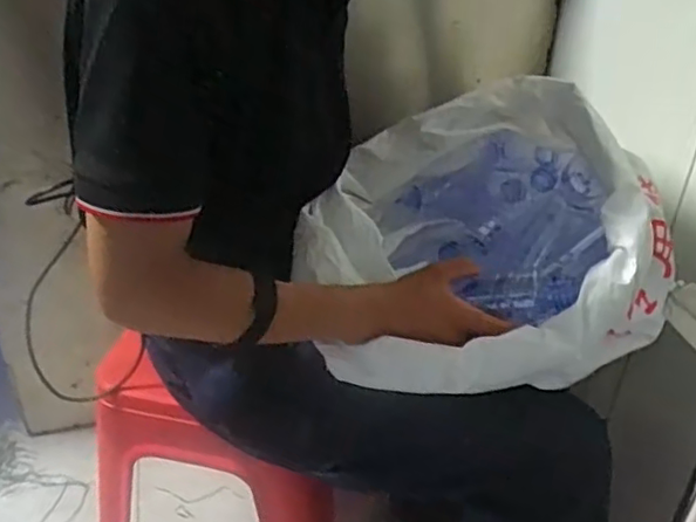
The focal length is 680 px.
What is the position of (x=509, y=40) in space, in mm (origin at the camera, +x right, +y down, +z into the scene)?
(291, -398, 1234)

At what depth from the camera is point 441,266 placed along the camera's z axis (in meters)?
0.71

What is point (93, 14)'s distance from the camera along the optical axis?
51.9 cm

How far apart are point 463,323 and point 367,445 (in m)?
0.27

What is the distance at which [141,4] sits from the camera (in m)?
0.53

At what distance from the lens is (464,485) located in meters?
0.91

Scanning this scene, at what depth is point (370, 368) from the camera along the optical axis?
0.69m

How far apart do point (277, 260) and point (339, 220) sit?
8.1 centimetres

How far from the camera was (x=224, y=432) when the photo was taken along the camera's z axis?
2.654 ft

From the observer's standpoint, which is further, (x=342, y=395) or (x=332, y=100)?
(x=342, y=395)

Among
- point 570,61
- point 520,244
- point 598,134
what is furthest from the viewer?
point 570,61

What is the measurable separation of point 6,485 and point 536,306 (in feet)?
3.48

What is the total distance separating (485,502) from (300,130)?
1.770 ft

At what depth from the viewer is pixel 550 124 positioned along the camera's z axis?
2.723ft

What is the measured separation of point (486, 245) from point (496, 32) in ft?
1.76

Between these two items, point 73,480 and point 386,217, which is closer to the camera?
point 386,217

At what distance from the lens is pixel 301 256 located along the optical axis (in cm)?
76.3

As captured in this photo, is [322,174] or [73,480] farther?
[73,480]

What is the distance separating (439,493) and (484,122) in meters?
0.50

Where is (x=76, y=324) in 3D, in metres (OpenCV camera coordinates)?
(-0.516, 0.122, 1.301)

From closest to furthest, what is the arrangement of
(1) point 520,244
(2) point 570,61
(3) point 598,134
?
(3) point 598,134, (1) point 520,244, (2) point 570,61

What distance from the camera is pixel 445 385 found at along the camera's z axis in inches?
26.16

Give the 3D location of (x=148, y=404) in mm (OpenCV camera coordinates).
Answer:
(-253, 182, 866)
